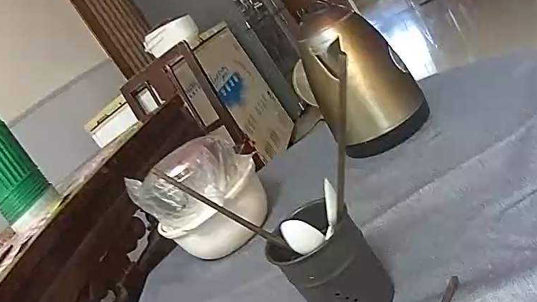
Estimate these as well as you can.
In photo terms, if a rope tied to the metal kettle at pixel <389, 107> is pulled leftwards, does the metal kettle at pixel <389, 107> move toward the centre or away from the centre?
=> toward the centre
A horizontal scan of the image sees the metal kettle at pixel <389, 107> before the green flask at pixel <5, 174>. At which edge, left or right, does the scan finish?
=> left
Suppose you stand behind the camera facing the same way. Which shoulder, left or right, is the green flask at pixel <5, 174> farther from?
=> right
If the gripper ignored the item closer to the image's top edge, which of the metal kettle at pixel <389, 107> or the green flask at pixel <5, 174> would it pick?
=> the green flask
